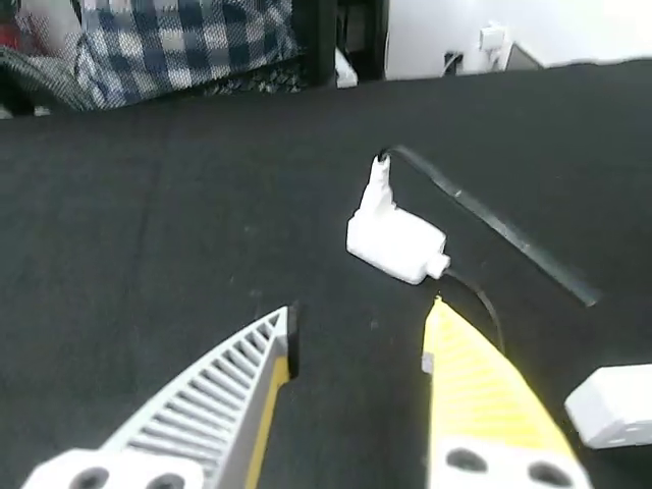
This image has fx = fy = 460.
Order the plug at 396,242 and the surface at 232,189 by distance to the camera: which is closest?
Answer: The plug at 396,242
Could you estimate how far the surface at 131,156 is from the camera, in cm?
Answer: About 34.5 cm
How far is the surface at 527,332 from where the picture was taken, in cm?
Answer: About 22.4 cm
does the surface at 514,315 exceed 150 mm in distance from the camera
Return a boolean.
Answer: True
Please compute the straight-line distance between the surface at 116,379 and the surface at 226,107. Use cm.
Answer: About 25.0 cm
